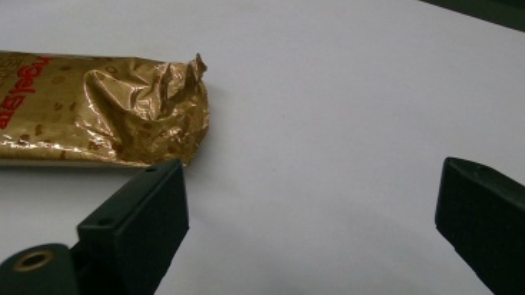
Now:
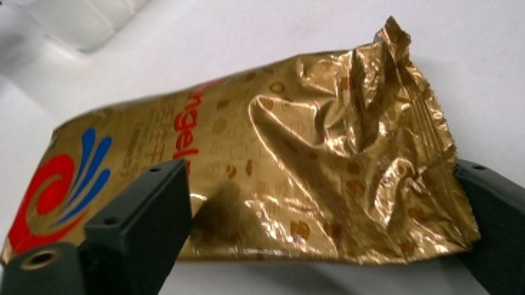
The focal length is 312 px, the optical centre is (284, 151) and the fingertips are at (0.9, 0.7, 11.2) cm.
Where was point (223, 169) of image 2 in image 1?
[52, 104]
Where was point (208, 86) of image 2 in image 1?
[57, 56]
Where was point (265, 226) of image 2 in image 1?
[72, 139]
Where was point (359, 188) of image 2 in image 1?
[146, 135]
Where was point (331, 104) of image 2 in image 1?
[144, 89]
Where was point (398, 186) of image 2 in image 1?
[169, 138]
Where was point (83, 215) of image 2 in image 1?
out of view
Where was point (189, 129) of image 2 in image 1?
[31, 77]
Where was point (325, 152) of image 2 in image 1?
[132, 114]
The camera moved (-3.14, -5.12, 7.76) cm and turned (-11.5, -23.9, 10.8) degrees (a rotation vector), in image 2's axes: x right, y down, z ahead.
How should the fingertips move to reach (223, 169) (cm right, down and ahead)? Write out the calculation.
Same point in image 1: (52, 104)
Lens distortion: small
With the camera's turn undone = (52, 104) rotated by (11.5, 23.9, -10.8) degrees = (200, 79)
Shift in y = 79 - 169 = -90 px
Pixels from centre = 79 - 151 = -72 px
Depth = (focal length * move down - pixels from centre * move ahead) / shift = (312 * (-5.12) - (-72) * 7.76) / (-90) = (-1597.44 - (-558.72)) / (-90) = -1038.72 / (-90) = 11.5 cm
Right of the camera = (x - centre x) * depth / focal length = (223 - 284) * 11.5 / 312 = -2.2 cm
Down from the camera = (y - centre y) * depth / focal length = (169 - 151) * 11.5 / 312 = 0.7 cm
Offset = (right, down, depth) - fingertips = (-2.2, 0.7, 11.5) - (0.9, 0.7, 11.2) = (-3.1, 0.0, 0.3) cm
If I closed now, would that point be between the fingertips? maybe
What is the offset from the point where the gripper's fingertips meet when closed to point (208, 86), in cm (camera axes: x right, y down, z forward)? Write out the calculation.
Same point in image 1: (57, 56)
Lens distortion: small
With the camera's turn undone = (57, 56) rotated by (11.5, 23.9, -10.8) degrees = (192, 37)
Shift in y = 37 - 86 = -49 px
Pixels from centre = 37 - 151 = -114 px
Depth = (focal length * move down - pixels from centre * move ahead) / shift = (312 * (-5.12) - (-114) * 7.76) / (-49) = (-1597.44 - (-884.64)) / (-49) = -712.8 / (-49) = 14.5 cm
Right of the camera = (x - centre x) * depth / focal length = (208 - 284) * 14.5 / 312 = -3.5 cm
Down from the camera = (y - centre y) * depth / focal length = (86 - 151) * 14.5 / 312 = -3.0 cm
Offset = (right, down, depth) - fingertips = (-3.5, -3.0, 14.5) - (0.9, 0.7, 11.2) = (-4.4, -3.7, 3.3) cm
If I closed now, would that point be between the fingertips? no
